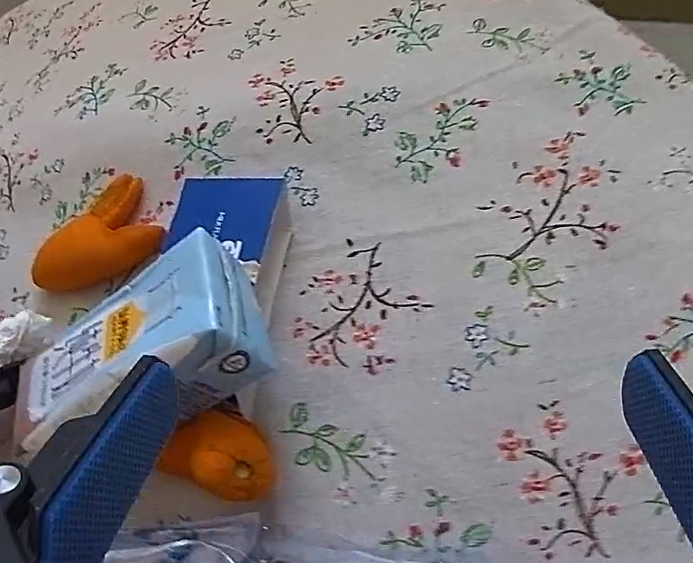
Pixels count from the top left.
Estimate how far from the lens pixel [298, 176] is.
25.6 cm
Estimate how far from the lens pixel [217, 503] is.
20.8 cm
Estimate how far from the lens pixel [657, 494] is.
16.5 cm
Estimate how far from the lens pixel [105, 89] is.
31.5 cm
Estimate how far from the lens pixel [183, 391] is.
18.2 cm
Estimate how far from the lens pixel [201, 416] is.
19.4 cm
